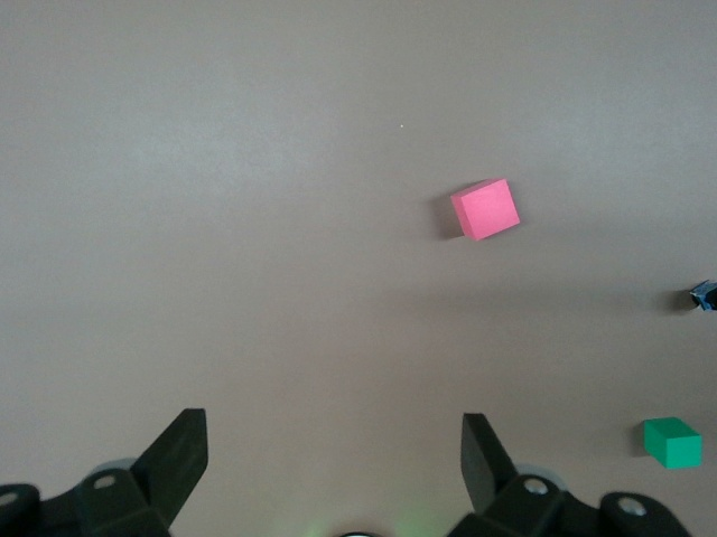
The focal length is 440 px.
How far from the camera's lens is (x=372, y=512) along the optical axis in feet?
2.273

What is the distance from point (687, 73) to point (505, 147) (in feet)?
0.816

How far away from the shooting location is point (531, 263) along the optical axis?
61.1 cm

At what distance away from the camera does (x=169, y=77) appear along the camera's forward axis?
55.8 centimetres

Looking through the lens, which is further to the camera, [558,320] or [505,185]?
[558,320]

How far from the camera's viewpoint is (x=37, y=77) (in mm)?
557

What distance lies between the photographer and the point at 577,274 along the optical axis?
0.614 meters

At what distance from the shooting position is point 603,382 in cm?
64.8

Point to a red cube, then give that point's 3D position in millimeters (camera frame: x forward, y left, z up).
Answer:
(486, 210), at (536, -154, 77)

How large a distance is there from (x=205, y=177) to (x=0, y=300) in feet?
1.157

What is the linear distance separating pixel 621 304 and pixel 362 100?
466 mm

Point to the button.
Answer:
(704,294)

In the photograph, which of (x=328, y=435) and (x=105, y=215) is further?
(x=328, y=435)

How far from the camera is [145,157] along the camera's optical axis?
57.9cm

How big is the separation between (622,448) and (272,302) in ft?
1.913

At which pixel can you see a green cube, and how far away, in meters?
[673, 442], 0.615 meters

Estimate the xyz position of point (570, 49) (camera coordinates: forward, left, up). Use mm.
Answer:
(554, -269, 288)

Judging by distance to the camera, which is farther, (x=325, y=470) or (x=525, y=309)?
(x=325, y=470)

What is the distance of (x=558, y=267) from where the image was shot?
0.612 meters

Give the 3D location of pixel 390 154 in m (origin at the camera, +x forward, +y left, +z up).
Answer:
(0.579, -0.038, 0.158)
